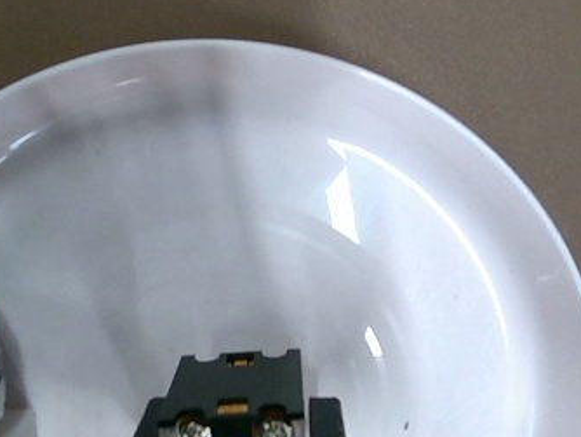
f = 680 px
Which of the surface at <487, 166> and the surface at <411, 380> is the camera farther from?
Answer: surface at <411, 380>
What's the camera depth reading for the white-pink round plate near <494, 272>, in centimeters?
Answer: 16.4
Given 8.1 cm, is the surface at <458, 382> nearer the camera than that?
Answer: no
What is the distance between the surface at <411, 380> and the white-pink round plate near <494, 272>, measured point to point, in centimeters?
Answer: 3.5
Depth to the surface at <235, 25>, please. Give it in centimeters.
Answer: 15.5
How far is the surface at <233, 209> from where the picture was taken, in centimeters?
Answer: 16.1
